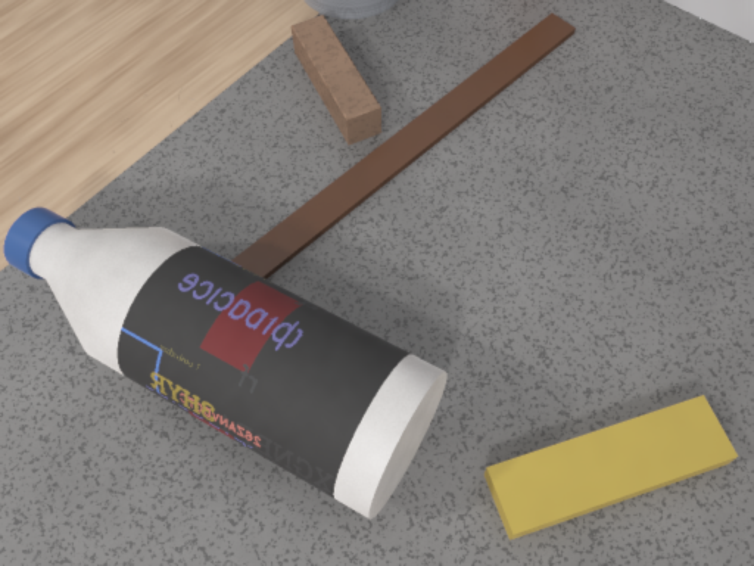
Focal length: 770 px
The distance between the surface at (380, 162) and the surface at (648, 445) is 18.9 cm.
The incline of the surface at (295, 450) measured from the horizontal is 59°.
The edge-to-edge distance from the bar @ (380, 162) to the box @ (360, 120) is 0.8 cm.
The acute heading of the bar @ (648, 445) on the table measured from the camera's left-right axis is 18°.
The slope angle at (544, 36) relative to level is 0°.
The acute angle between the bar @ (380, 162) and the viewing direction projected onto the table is 48°.
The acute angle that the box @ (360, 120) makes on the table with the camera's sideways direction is 65°.
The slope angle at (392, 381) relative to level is 18°.
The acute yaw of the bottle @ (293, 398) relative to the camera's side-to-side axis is 30°.
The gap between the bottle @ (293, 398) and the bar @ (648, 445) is 2.9 cm.
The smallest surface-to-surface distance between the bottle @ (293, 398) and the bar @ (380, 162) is 1.5 cm.
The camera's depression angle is 61°.
